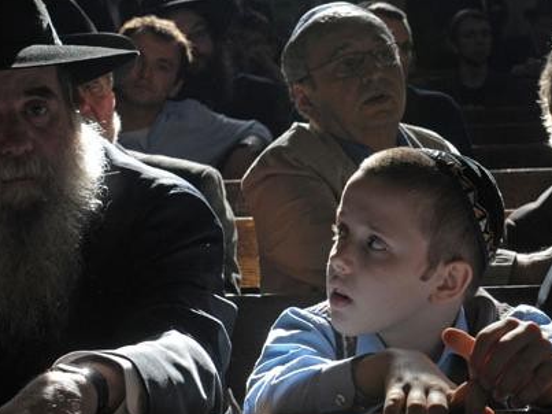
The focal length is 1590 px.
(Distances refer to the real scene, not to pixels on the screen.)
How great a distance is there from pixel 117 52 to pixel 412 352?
4.03ft

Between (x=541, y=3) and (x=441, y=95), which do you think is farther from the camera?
(x=541, y=3)

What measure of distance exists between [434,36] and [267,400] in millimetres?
11848

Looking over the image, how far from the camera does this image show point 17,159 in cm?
327

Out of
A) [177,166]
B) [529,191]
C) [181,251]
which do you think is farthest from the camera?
[529,191]

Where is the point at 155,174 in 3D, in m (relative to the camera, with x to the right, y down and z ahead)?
(-0.25, -0.07, 3.33)

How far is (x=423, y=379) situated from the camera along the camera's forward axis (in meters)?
2.30

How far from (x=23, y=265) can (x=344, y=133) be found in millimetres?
1868

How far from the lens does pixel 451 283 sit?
2.72 meters

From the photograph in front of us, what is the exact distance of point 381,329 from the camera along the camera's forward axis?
2710 mm

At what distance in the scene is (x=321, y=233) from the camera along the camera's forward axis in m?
4.62

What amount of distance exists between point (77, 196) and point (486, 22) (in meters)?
9.16

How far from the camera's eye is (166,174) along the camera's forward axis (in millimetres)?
3346

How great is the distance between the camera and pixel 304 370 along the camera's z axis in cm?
260

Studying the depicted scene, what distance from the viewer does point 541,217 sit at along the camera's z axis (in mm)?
5307

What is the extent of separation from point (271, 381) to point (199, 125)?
4613 millimetres

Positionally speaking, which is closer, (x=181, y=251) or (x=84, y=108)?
(x=181, y=251)

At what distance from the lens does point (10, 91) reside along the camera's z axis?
10.9 ft

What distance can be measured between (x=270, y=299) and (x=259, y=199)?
1.05 m

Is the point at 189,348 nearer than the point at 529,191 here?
Yes

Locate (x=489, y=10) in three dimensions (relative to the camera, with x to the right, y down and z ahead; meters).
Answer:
(1.98, -1.83, 14.76)

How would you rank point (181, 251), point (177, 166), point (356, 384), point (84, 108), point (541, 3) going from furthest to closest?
1. point (541, 3)
2. point (177, 166)
3. point (84, 108)
4. point (181, 251)
5. point (356, 384)

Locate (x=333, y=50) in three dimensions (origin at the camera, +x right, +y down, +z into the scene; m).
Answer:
(0.18, -0.50, 5.07)
